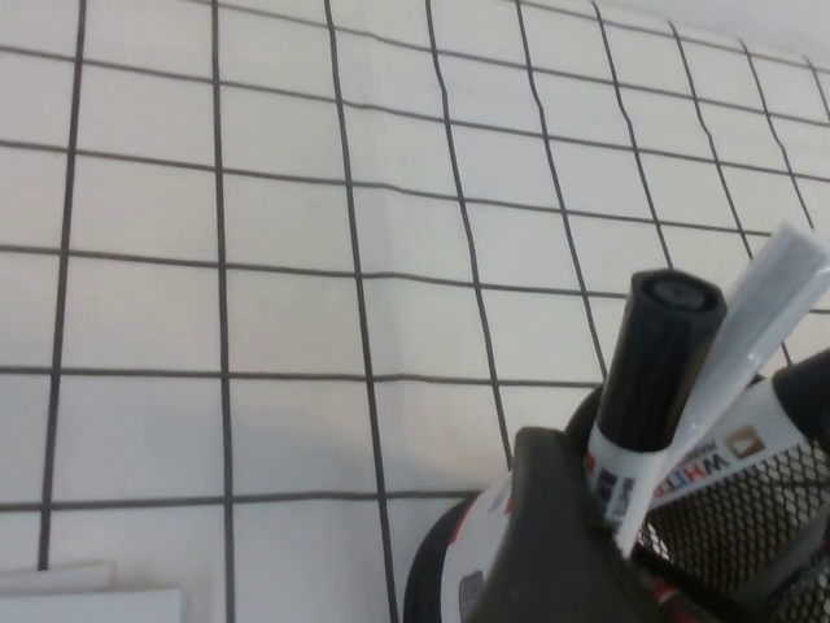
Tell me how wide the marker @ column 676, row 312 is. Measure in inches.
0.5 in
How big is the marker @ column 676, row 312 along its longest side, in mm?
48 mm
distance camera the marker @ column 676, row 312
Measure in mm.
129 mm
